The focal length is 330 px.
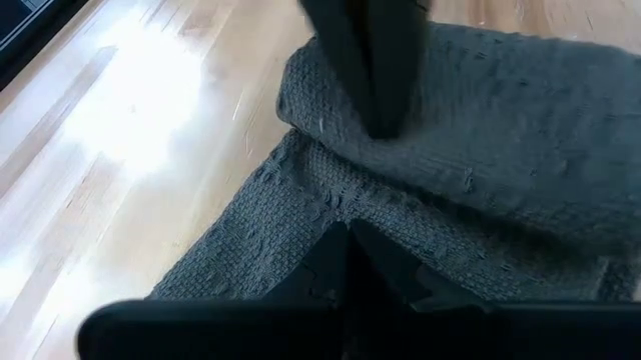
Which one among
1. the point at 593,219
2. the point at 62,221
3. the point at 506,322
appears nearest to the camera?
the point at 506,322

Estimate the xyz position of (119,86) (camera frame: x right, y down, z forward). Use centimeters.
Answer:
(-11.5, -5.5, 18.2)

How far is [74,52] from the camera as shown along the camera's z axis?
0.720 feet

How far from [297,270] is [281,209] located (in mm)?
43

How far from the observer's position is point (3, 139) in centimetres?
18.8

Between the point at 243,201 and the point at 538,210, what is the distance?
90 millimetres

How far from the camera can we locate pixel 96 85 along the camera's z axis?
7.45 inches

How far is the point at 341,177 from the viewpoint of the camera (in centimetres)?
11.4

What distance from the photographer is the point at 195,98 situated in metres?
0.158

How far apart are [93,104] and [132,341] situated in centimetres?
19.2

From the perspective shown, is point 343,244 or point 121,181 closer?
point 343,244

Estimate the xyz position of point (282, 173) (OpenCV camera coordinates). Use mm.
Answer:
(-15, -4, 117)

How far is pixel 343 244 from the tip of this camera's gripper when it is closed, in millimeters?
25

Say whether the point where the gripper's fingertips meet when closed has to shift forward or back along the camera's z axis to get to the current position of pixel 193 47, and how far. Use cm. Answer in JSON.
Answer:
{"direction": "forward", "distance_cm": 7.0}

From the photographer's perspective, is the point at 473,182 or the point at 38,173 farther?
the point at 38,173

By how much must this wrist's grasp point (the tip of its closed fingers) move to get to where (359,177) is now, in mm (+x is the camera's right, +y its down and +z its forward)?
(2, -21, 3)

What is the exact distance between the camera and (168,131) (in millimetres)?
152

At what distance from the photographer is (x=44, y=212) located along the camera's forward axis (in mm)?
147

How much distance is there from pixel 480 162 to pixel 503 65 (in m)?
0.040

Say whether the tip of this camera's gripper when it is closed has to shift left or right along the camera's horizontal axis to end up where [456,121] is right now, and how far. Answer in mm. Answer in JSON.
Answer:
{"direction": "right", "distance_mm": 32}

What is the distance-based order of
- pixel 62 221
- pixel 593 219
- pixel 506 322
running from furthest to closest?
1. pixel 62 221
2. pixel 593 219
3. pixel 506 322

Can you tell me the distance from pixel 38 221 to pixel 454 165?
177 millimetres

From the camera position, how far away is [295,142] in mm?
123

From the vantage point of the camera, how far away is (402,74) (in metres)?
0.098

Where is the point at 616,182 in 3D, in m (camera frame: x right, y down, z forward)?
(0.073, 0.000, 0.080)

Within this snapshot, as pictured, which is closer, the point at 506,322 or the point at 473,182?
the point at 506,322

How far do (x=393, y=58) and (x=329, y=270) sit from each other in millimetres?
64
